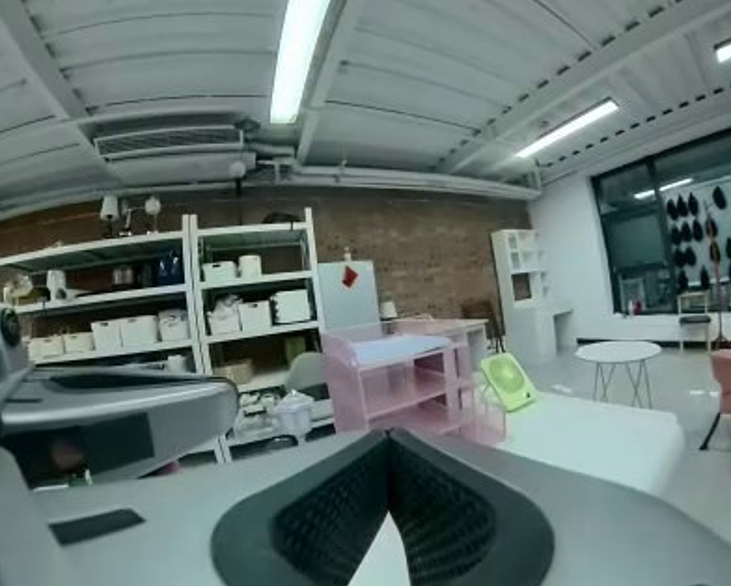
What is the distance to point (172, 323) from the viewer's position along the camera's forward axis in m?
2.058

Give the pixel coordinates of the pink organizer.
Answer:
[398, 381]

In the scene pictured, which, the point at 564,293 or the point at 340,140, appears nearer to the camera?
the point at 340,140

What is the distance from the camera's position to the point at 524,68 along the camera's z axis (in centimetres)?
179.7

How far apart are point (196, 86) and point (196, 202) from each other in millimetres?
1250

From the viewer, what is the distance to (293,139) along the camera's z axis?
8.894 ft

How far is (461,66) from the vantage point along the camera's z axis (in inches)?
72.71

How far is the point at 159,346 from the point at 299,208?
196.8 cm

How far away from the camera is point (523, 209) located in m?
4.346

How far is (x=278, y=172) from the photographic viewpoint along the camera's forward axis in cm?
268.8

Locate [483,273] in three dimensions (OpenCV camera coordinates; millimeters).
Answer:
(1731, -288, 3891)

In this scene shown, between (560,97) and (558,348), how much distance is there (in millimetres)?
3545

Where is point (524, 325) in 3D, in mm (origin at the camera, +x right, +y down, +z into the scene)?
(2203, 459, 3528)

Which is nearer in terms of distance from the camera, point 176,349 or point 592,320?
point 176,349

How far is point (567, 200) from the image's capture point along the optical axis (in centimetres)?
367.9

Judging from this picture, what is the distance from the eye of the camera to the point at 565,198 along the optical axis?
12.148ft

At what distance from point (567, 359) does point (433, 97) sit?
3.575m

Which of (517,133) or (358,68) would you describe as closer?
(358,68)
